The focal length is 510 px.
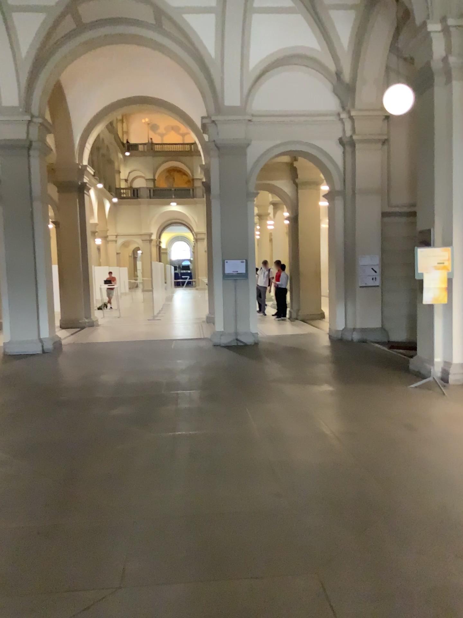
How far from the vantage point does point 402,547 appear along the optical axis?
9.47 ft

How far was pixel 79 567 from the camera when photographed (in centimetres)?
278

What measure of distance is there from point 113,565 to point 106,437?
2.16m

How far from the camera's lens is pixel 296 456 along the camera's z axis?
4320mm

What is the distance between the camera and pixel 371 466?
4047mm

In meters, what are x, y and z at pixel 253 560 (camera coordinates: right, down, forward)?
(0.12, 1.41, 2.81)

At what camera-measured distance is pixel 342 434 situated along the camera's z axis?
481 centimetres

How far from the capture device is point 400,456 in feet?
13.9

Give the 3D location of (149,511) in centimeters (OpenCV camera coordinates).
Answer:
(-54, 139, 339)

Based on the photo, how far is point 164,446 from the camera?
15.2ft

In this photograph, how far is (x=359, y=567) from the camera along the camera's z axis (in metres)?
2.71

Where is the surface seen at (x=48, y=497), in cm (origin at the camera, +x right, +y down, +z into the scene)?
(-130, 139, 365)

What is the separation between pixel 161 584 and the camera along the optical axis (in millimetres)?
2611

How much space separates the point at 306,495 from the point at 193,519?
0.83 meters
